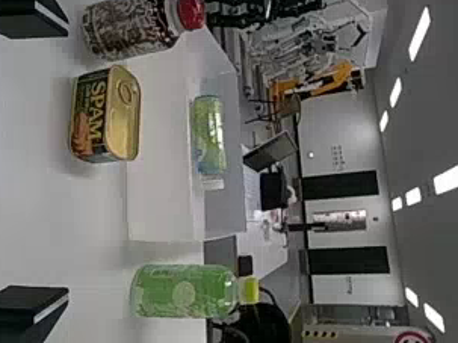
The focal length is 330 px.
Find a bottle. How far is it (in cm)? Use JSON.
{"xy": [135, 24], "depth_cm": 33.4}
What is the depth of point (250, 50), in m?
4.970
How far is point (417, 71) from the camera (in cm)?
560.1
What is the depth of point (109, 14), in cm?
34.2
